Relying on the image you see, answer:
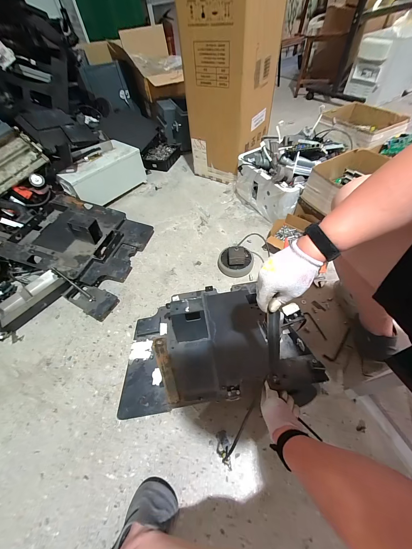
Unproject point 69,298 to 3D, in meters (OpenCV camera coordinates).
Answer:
(-0.565, 0.097, 0.895)

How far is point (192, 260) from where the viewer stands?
98.4 cm

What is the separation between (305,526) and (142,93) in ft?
7.241

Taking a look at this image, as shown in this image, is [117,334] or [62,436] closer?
[62,436]

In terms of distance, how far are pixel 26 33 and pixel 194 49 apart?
3.032 feet

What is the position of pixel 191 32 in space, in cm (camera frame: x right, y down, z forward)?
(-5.3, -90.2, 80.7)

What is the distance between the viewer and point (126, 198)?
125.2 cm

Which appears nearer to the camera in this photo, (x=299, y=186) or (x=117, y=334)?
(x=117, y=334)

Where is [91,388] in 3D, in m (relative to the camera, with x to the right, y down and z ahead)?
(-0.371, 0.368, 0.704)

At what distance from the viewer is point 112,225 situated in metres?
1.020

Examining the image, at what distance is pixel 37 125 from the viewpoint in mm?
1099

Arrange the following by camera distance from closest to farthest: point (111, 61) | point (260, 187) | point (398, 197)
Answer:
1. point (398, 197)
2. point (260, 187)
3. point (111, 61)

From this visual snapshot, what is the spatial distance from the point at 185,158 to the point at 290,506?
164.3cm

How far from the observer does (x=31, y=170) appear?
105.1 cm

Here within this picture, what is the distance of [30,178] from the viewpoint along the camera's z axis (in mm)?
1058

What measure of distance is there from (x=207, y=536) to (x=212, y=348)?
0.403 metres

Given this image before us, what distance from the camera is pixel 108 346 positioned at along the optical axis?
30.65 inches

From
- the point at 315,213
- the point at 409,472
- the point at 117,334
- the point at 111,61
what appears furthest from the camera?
the point at 111,61

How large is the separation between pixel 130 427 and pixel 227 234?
2.742ft

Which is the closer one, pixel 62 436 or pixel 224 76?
pixel 62 436

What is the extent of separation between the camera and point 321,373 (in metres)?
0.511

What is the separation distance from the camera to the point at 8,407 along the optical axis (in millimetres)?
687

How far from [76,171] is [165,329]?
0.927m
